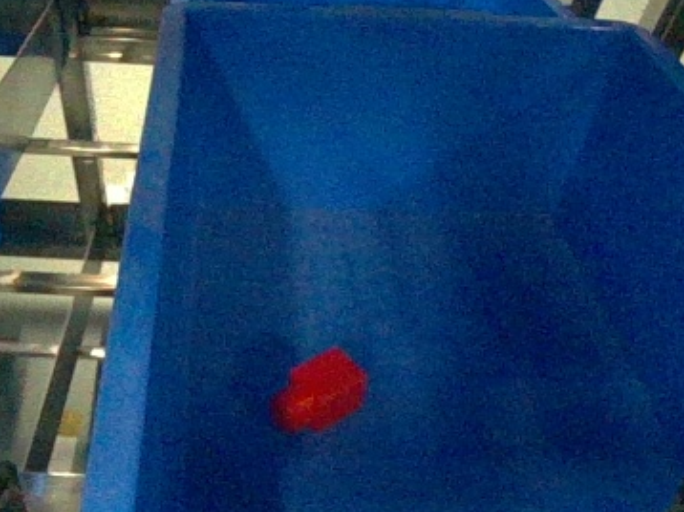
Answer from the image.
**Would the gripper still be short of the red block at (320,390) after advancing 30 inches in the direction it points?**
No

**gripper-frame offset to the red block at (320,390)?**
0.6 inches to the right, 7.9 inches down, 12.0 inches forward

